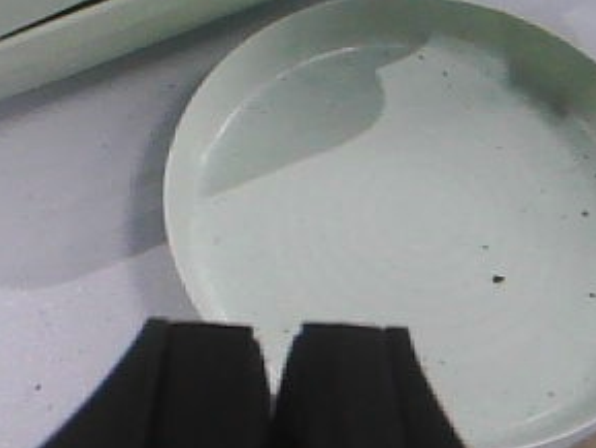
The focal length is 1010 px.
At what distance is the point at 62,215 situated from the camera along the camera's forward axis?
0.362 m

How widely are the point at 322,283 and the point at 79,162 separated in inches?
4.02

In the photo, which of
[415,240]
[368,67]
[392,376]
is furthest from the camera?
[368,67]

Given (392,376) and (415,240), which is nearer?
(392,376)

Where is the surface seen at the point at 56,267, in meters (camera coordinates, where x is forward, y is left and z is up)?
(0.353, 0.084, -0.015)

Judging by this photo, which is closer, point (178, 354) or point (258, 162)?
point (178, 354)

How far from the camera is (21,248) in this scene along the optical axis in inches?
13.96

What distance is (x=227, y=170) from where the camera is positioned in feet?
1.212

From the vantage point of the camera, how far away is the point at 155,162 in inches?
14.80

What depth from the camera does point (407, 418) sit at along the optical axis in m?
0.096

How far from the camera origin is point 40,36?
33.0 centimetres

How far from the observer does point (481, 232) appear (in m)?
0.366

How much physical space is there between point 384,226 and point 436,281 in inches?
1.08

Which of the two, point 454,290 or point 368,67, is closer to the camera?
point 454,290

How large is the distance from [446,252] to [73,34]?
0.150m

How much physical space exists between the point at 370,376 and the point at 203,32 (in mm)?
322

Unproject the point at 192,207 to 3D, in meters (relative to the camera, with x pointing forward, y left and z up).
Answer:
(0.358, 0.037, 0.006)

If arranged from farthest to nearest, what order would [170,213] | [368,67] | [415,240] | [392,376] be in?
[368,67]
[415,240]
[170,213]
[392,376]

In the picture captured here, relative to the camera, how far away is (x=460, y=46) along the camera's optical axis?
1.326 ft

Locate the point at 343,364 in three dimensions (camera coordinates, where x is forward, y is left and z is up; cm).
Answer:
(10.3, -0.5, -1.4)

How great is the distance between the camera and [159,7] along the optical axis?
0.349 m

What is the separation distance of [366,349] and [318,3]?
0.330 meters

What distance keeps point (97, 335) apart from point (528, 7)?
8.94 inches
